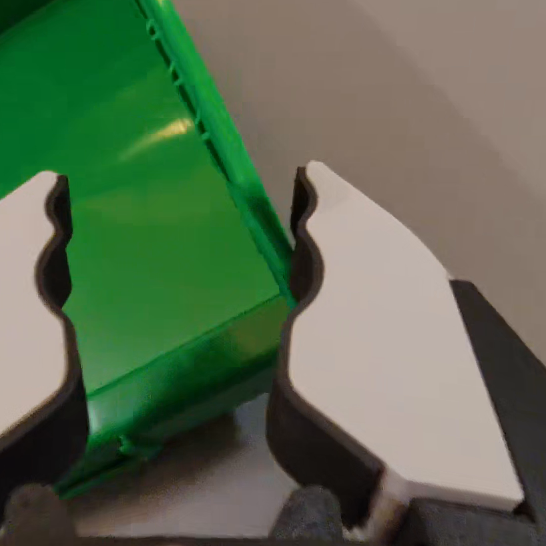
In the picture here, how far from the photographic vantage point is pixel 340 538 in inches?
2.48

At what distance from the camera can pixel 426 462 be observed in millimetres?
72

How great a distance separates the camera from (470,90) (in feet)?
0.698

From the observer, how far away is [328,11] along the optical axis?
0.244 meters

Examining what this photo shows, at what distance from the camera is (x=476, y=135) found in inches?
8.10

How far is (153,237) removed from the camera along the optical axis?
0.723ft

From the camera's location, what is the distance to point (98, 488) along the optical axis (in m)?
0.196

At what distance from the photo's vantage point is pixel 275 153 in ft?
0.740
